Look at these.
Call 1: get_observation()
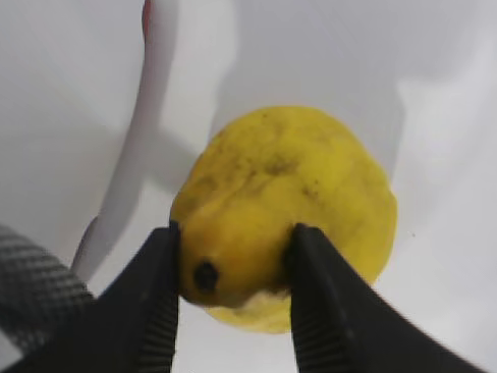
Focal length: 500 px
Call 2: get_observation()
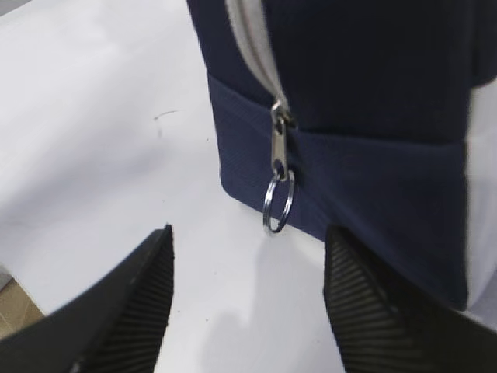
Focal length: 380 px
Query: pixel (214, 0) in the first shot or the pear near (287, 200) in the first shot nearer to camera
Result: Measured from the camera, the closer of pixel (214, 0) in the first shot and the pear near (287, 200) in the first shot is the pear near (287, 200) in the first shot.
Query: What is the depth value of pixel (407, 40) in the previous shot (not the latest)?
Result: Seen from the camera, pixel (407, 40) in the previous shot (not the latest) lies at a depth of 7.2 inches.
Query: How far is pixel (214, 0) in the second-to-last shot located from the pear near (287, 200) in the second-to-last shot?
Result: Straight-line distance, pixel (214, 0) in the second-to-last shot to the pear near (287, 200) in the second-to-last shot: 4.1 inches.
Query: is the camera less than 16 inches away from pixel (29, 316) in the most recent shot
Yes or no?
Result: Yes
